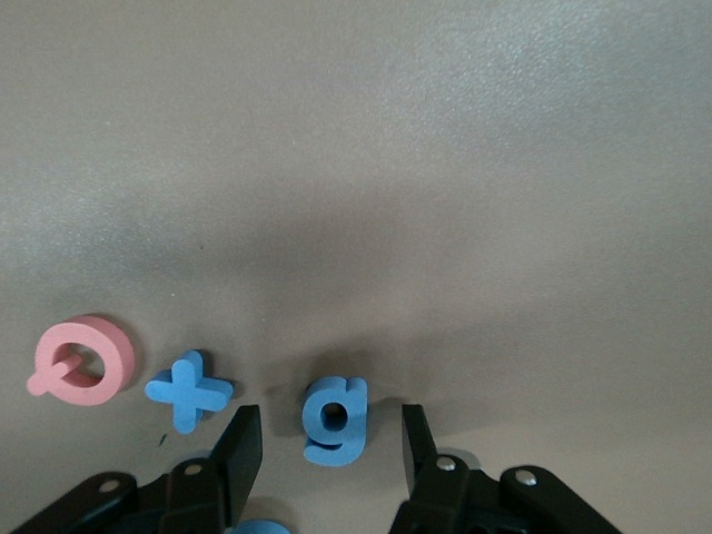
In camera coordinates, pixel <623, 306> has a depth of 151 millimetres.
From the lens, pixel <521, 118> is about 137 millimetres away.
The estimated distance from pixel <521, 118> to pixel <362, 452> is 134 millimetres.
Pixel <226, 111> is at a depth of 138 millimetres.
